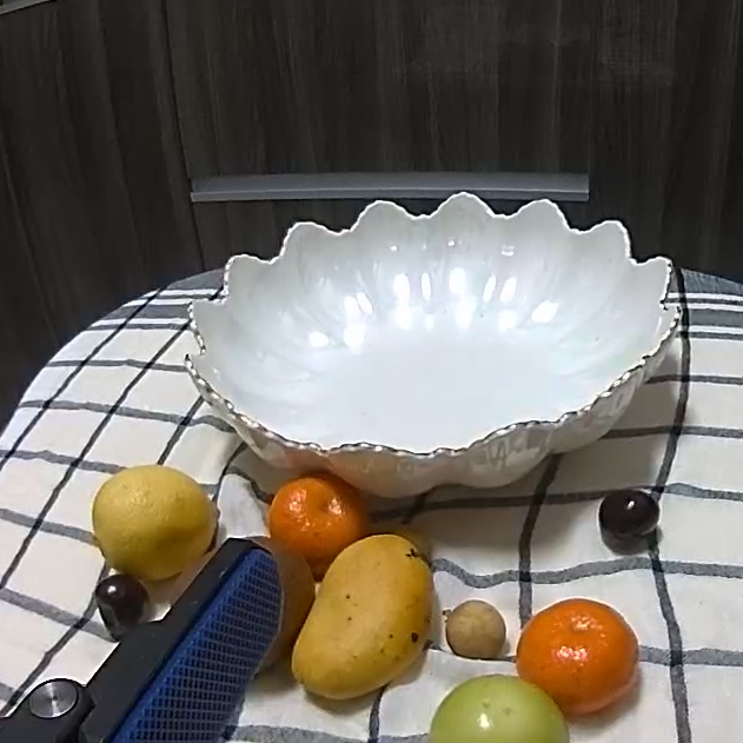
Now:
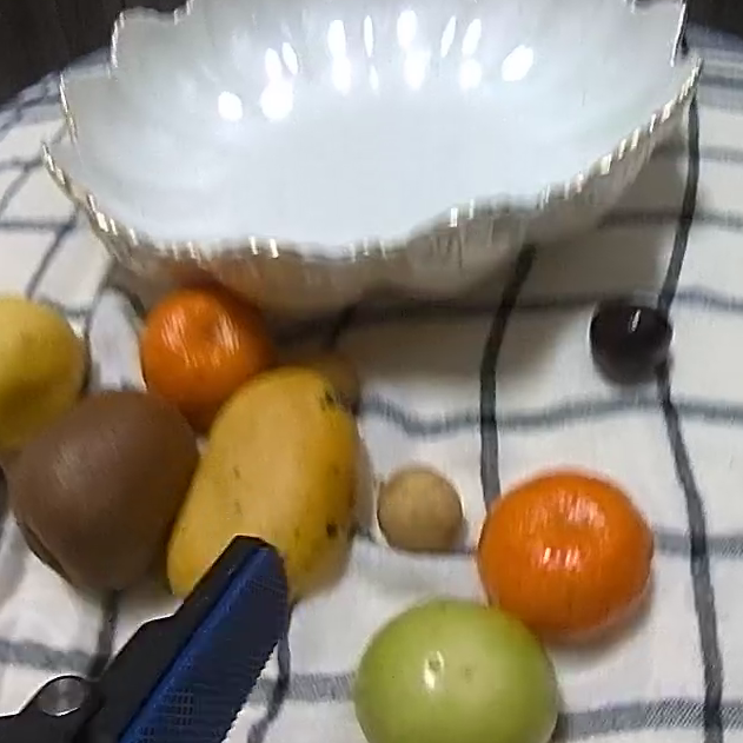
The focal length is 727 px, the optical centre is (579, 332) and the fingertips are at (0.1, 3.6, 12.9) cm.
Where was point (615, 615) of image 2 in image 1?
[611, 695]
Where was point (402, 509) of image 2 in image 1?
[463, 626]
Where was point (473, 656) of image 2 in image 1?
[509, 702]
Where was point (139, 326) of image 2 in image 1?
[261, 499]
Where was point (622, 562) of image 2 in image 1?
[616, 654]
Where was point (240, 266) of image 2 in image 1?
[351, 461]
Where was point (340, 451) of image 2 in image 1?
[421, 587]
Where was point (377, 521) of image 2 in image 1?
[445, 637]
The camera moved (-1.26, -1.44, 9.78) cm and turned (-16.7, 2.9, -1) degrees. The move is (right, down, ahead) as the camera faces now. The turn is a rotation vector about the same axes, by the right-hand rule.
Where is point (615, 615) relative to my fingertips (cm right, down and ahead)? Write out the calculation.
Match in image 1: (611, 695)
Lens distortion: too large to triangulate
Estimated depth: about 17.7 cm
Right of the camera: about 0.9 cm
Down from the camera: about 7.3 cm
Offset = (right, down, depth) - fingertips = (0.9, 7.3, 17.7) - (0.1, 3.6, 12.9) = (0.8, 3.7, 4.8) cm
Would closing now pinch that exact spot? no
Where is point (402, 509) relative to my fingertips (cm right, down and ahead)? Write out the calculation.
Match in image 1: (463, 626)
Lens distortion: too large to triangulate
Estimated depth: about 19.1 cm
Right of the camera: about -4.9 cm
Down from the camera: about 4.9 cm
Offset = (right, down, depth) - fingertips = (-4.9, 4.9, 19.1) - (0.1, 3.6, 12.9) = (-5.0, 1.3, 6.2) cm
Would closing now pinch that exact spot? no
